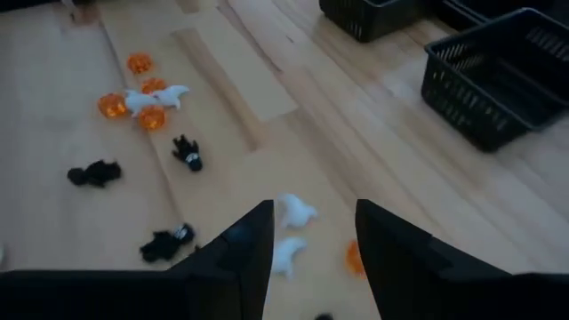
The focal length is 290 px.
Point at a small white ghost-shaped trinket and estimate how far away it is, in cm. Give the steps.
Pixel: (299, 212)
Edges: (284, 210), (316, 210)
Apparent size = 316 - 284 = 32 px
Physical size ≈ 2.3 cm
Distance from the camera = focal length × physical size / apparent size = 290 × 2.3 / 32 = 20.8 cm
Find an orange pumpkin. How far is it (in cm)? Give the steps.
Pixel: (111, 105)
Edges: (108, 94), (116, 117)
Apparent size = √((116 - 108)² + (117 - 94)²) = 24 px
Physical size ≈ 2.3 cm
Distance from the camera = focal length × physical size / apparent size = 290 × 2.3 / 24 = 27.8 cm
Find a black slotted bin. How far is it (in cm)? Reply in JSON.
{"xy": [520, 88], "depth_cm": 31.1}
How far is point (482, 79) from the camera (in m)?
0.32
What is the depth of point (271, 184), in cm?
23.1
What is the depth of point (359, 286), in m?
0.19
